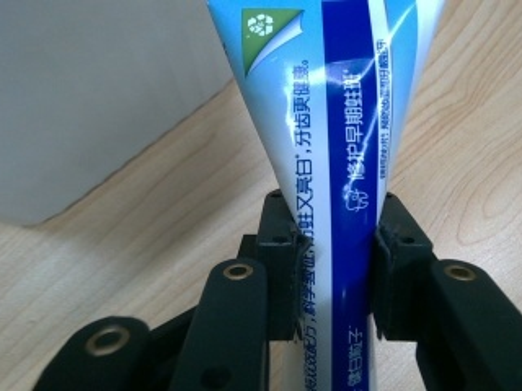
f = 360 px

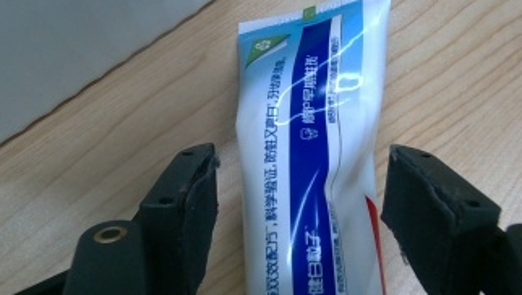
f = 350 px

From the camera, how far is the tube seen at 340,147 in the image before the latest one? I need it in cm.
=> 7.8
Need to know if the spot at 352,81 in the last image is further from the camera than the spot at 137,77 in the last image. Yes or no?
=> No.
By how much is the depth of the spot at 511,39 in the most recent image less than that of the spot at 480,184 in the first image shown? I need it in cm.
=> 4.1
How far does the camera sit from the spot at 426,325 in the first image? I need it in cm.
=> 7.3
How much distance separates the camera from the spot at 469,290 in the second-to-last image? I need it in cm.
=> 6.2
